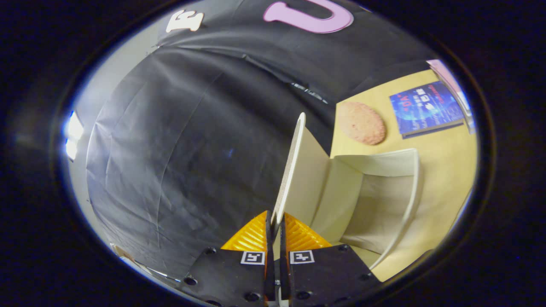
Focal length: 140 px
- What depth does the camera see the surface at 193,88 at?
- 49.8 centimeters.
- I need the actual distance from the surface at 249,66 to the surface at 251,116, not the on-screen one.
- 35.0 centimeters.
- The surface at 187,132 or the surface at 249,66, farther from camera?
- The surface at 249,66.
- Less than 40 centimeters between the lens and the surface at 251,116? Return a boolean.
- False
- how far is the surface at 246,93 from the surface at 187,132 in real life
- 35.1 centimeters.
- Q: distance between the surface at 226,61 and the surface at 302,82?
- 44.8 centimeters.
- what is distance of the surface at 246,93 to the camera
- 60.1 centimeters.
